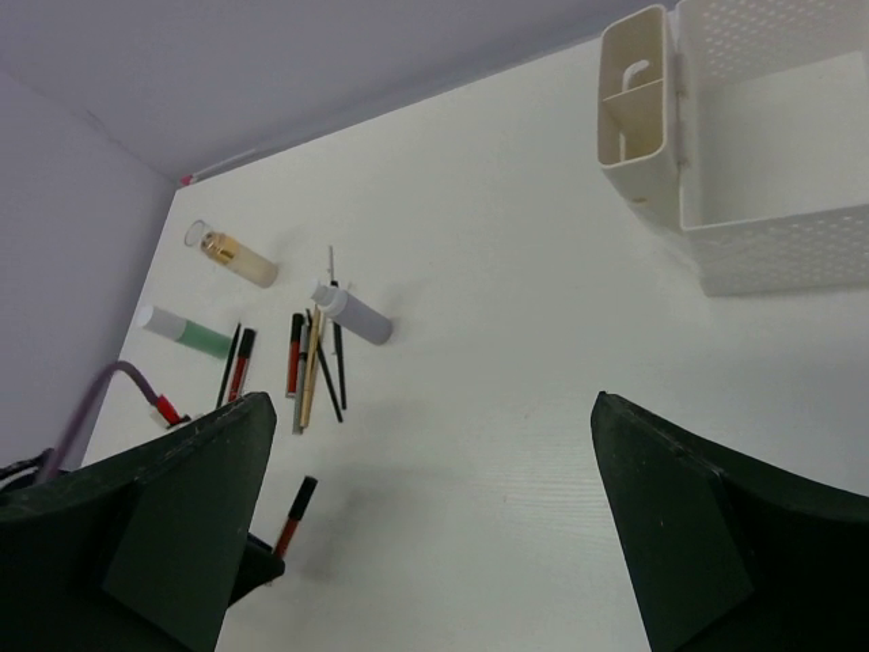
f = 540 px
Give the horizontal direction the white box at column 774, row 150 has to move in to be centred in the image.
left
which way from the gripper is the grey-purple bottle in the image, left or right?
left
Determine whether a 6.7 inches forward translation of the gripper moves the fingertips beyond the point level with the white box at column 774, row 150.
no
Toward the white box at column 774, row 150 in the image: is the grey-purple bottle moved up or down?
up
